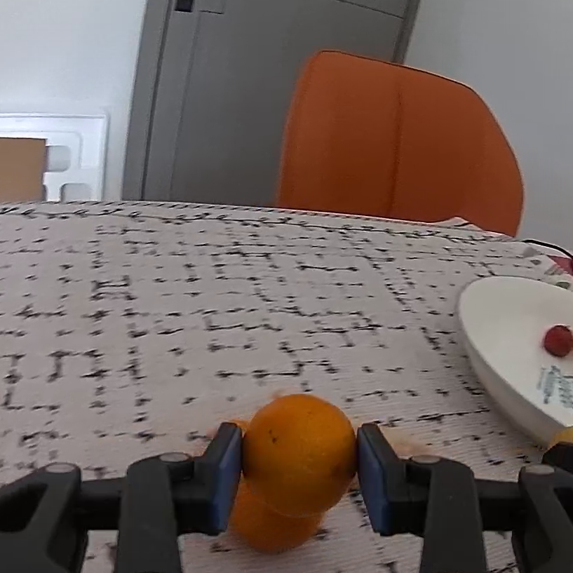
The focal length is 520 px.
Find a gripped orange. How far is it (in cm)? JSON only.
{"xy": [297, 449], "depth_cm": 13.8}
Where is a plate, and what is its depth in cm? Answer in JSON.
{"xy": [508, 316], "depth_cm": 37.6}
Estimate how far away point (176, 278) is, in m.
0.352
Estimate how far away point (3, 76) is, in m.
1.277
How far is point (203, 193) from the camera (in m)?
1.704
